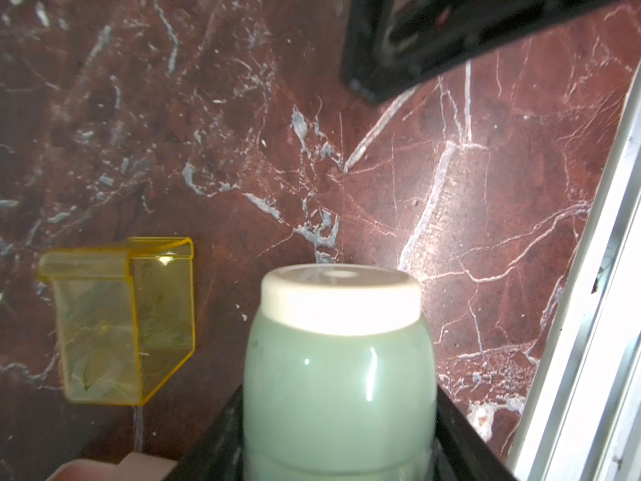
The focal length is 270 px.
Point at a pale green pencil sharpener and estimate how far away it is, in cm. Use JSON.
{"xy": [339, 374], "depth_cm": 6.0}
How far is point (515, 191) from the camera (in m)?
0.151
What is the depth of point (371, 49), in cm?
7.1
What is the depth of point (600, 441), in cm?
15.8
